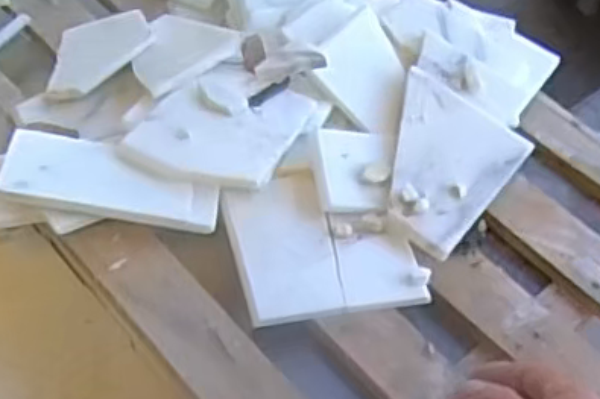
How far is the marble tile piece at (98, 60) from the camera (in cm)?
75.1
